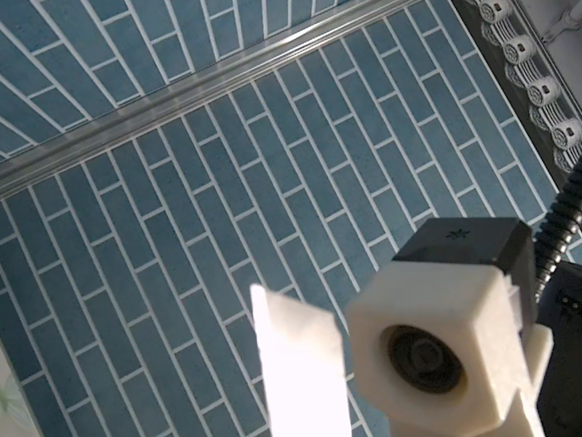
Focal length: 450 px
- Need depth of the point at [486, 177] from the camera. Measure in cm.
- 71.1 centimeters
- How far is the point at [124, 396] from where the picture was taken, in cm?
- 66.1 centimeters
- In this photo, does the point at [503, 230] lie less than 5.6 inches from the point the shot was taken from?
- yep
